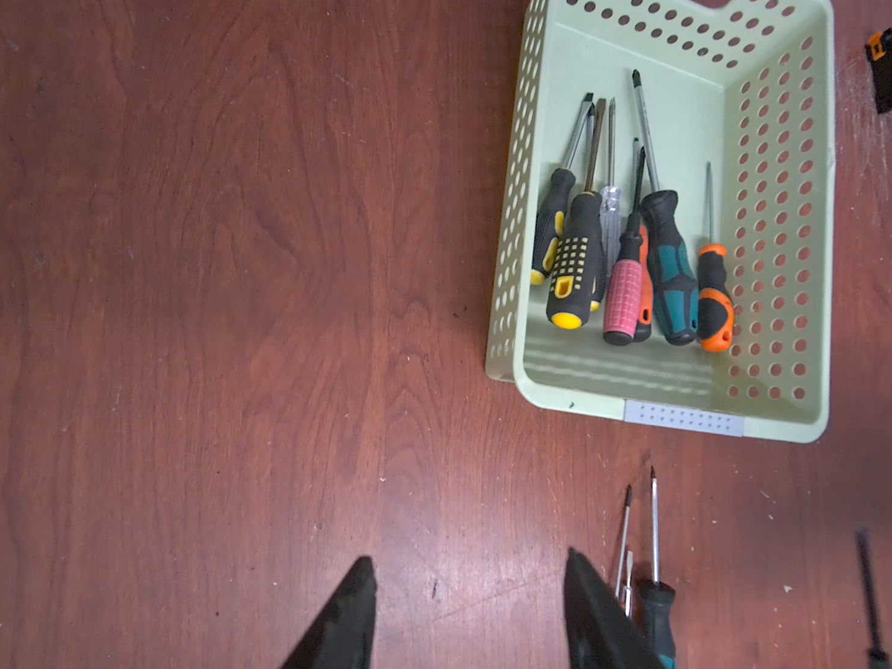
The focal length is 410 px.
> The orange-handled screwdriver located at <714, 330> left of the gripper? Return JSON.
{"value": false}
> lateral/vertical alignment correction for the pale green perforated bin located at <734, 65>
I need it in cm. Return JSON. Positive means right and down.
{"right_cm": 22.3, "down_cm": -12.2}
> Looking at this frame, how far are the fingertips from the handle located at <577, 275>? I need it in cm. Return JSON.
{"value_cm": 20.1}
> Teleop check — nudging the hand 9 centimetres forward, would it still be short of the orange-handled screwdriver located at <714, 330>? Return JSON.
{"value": true}
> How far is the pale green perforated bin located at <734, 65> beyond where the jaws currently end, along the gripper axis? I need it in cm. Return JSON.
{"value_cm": 34.7}
